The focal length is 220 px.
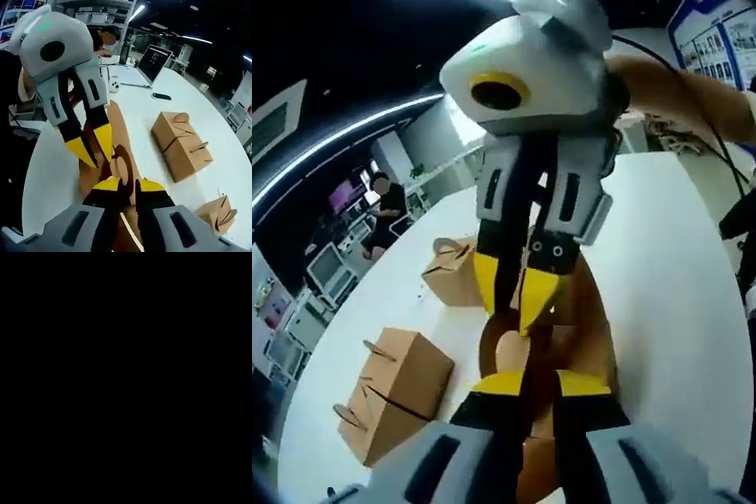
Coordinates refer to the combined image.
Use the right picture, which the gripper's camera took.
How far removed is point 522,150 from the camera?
0.429 ft

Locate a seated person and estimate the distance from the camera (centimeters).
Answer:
[384, 215], 211.2 centimeters

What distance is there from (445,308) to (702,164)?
10.106ft

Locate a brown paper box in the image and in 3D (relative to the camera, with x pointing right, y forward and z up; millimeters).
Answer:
(545, 336), at (26, 136, -55)

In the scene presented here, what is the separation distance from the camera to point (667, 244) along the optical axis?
284mm

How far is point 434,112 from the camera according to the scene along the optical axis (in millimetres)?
4587

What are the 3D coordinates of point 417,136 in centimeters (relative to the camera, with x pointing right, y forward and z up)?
(-245.1, 515.7, 313.2)

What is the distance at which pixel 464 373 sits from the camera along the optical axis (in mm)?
271

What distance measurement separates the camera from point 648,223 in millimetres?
338

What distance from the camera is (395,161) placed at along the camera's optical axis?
5079 millimetres

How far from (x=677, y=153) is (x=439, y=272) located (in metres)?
3.390

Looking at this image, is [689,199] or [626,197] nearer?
[689,199]

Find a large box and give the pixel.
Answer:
(392, 393)

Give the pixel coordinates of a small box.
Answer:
[455, 272]

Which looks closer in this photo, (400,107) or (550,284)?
(550,284)

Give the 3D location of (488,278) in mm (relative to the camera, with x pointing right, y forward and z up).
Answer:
(-10, 141, -16)

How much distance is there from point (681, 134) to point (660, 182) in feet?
10.433

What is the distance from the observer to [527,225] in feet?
0.495

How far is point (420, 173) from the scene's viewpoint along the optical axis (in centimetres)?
421.3

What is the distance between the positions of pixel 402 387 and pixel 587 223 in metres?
0.261

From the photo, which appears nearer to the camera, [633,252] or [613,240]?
[633,252]
